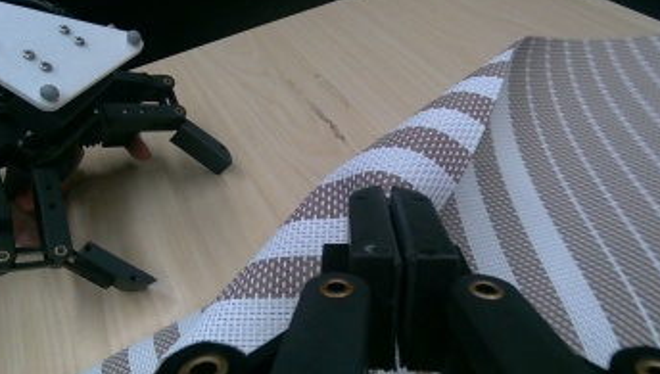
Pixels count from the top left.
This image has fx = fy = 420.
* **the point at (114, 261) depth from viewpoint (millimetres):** 227
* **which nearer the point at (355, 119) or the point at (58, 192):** point at (58, 192)
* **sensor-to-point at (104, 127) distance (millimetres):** 251
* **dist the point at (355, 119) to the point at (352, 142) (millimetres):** 27
